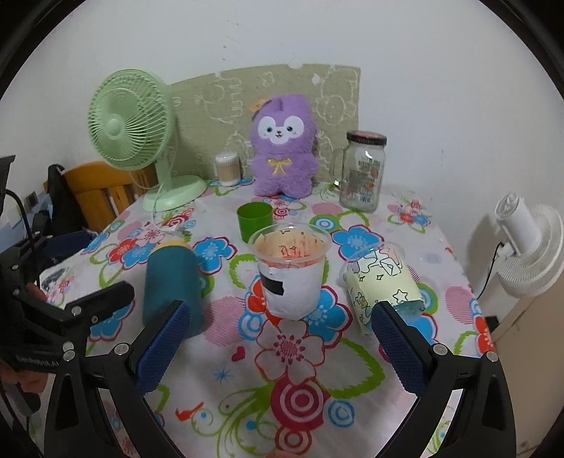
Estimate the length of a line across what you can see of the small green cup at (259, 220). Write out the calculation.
True size: about 4.7 cm
Edges: (239, 224), (272, 218)
Size in the image = sqrt((272 - 239)^2 + (224 - 218)^2) = 34 px
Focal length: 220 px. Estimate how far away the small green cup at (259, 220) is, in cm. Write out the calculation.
Depth = focal length * true size / size in the image = 220 * 4.7 / 34 = 30.4 cm
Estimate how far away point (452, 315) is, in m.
0.188
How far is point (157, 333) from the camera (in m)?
0.074
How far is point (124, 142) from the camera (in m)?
0.292
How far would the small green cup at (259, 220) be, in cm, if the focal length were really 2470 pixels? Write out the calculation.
Depth = focal length * true size / size in the image = 2470 * 4.7 / 34 = 341.4 cm
